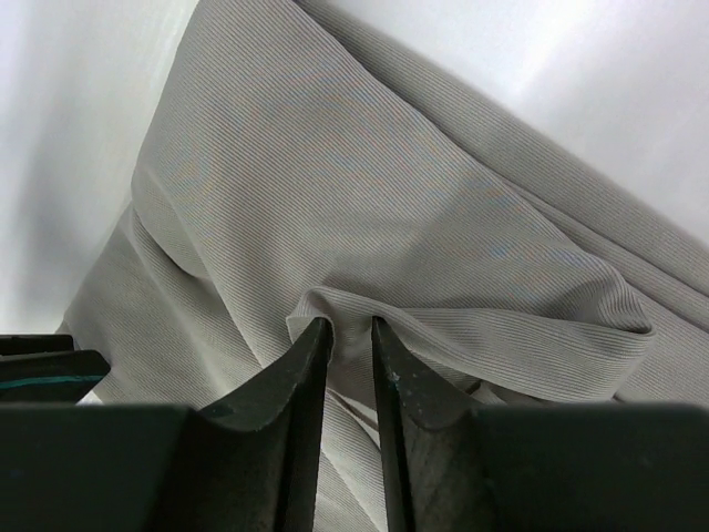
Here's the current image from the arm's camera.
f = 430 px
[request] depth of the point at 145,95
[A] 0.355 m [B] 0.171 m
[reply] B
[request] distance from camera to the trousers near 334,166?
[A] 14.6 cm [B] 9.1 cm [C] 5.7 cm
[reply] A
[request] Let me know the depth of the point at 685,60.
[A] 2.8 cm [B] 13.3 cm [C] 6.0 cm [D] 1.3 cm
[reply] B
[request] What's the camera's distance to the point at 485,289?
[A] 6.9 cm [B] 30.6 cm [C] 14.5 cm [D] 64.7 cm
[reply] C
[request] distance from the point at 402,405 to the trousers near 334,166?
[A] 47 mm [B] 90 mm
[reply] B
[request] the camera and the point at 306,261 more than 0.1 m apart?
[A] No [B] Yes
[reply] B
